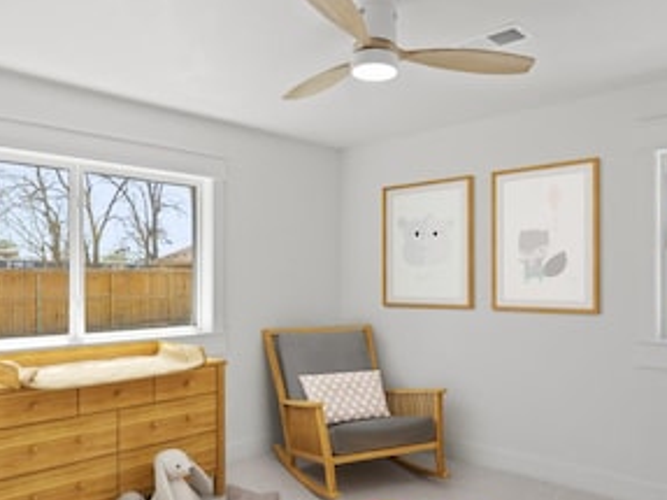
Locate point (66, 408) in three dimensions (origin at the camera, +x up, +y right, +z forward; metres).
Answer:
(-0.77, -1.29, 3.02)

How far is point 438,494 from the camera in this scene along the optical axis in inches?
144

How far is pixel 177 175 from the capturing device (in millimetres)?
4179

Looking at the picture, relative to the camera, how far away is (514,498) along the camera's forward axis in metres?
3.54

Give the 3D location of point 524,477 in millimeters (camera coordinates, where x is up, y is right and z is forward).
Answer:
(-1477, 1241, 3898)

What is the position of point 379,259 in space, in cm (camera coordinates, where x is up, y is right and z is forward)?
(-8, 38, 487)

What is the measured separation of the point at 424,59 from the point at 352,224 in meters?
2.71

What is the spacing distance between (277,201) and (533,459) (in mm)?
2559

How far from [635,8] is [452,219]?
211 cm

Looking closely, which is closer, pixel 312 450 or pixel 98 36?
pixel 98 36

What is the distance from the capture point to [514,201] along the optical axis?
161 inches

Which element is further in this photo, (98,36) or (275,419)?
(275,419)

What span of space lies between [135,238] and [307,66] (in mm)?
1675

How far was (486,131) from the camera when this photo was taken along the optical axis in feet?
14.0

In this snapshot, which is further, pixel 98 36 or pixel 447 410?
pixel 447 410

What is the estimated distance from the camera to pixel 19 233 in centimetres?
354

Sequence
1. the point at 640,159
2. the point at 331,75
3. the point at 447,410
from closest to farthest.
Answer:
1. the point at 331,75
2. the point at 640,159
3. the point at 447,410

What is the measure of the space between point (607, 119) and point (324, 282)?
2.42 meters

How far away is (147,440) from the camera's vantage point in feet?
11.0

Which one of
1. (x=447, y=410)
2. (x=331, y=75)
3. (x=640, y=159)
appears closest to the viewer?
(x=331, y=75)

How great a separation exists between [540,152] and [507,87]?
23.7 inches

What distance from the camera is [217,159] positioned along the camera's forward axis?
4.32 meters

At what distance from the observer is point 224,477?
11.9 ft
